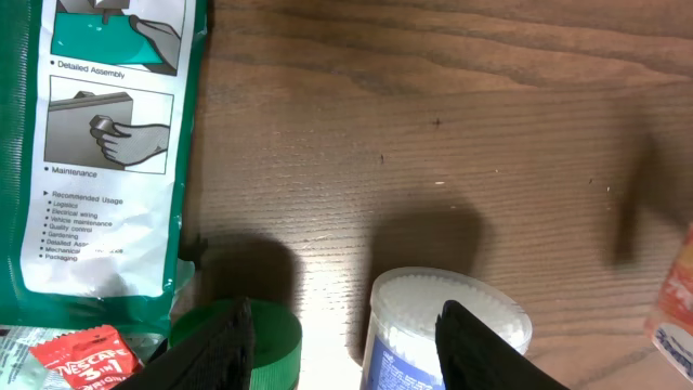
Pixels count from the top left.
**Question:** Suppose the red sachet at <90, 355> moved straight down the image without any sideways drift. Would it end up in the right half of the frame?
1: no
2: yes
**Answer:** 1

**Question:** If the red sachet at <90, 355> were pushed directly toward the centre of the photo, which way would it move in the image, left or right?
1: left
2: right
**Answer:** 2

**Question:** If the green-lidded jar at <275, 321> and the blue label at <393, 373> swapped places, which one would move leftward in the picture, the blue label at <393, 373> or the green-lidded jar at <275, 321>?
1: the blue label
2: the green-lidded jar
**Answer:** 1

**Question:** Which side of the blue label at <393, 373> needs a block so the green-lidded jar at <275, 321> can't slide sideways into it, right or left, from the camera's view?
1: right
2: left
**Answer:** 2

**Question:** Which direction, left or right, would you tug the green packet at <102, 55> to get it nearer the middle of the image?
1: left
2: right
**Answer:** 2

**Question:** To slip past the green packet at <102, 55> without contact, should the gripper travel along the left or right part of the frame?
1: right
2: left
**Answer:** 1

